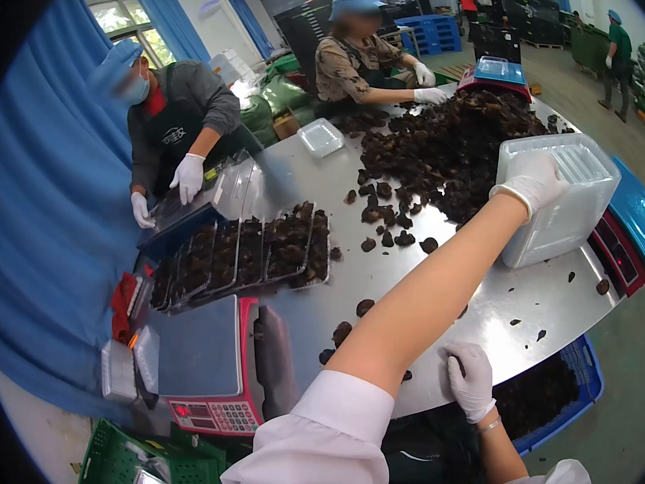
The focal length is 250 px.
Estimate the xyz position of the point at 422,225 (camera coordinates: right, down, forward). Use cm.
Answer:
(22.8, -3.9, 53.7)

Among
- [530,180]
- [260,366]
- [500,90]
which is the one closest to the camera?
[530,180]

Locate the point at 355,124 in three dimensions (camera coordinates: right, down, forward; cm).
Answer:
(11.8, -45.2, 87.4)

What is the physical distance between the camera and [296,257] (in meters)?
0.565

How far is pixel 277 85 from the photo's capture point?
96.30 inches

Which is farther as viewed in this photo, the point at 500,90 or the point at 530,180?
the point at 500,90

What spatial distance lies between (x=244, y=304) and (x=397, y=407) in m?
0.382

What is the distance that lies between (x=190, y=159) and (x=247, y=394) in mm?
718

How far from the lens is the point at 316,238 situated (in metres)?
0.609

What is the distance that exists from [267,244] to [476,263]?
1.759 feet

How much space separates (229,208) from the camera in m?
0.801

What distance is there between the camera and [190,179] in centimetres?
72.8

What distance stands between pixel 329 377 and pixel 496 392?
1132 mm

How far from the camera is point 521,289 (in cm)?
36.3

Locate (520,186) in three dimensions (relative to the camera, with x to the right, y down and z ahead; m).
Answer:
(0.203, -0.059, 0.191)

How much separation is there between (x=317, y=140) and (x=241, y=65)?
2843mm

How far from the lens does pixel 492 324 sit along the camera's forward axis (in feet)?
1.163

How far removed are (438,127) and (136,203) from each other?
109.5 cm

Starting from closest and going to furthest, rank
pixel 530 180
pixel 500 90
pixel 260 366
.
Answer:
pixel 530 180 → pixel 260 366 → pixel 500 90

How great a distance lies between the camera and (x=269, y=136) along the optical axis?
7.034ft

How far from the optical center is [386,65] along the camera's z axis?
961 mm
